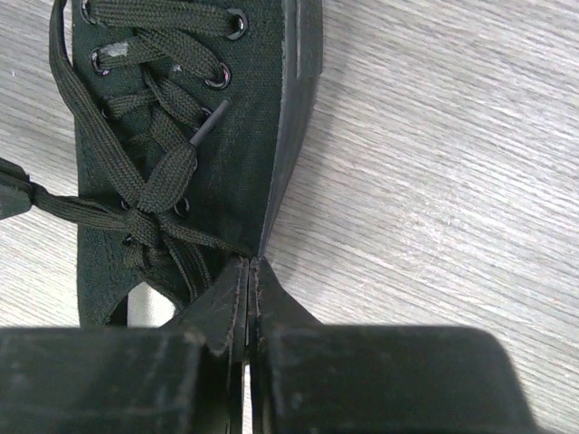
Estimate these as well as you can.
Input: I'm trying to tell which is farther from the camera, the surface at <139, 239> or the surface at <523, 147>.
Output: surface at <523, 147>
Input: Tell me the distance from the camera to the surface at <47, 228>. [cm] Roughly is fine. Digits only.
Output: 20
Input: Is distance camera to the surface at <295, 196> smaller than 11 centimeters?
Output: nope
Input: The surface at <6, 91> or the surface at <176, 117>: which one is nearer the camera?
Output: surface at <176, 117>
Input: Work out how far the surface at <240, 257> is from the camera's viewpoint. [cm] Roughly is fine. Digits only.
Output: 14
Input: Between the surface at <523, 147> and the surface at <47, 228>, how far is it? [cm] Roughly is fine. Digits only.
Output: 23
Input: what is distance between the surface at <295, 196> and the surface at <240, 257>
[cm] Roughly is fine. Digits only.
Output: 5
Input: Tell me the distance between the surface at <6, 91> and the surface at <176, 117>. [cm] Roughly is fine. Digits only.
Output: 11
